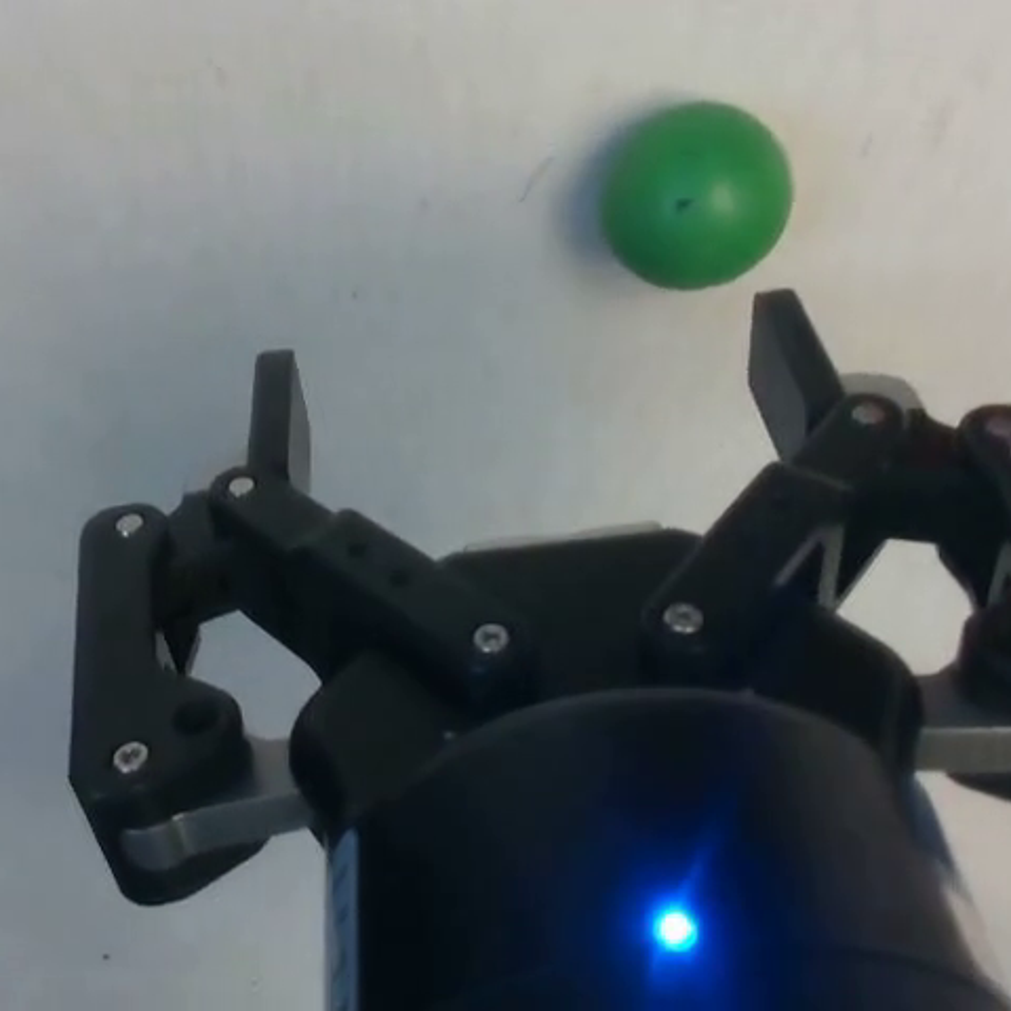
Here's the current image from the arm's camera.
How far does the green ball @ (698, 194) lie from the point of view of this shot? 292 mm.
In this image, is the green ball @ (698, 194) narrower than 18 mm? No.
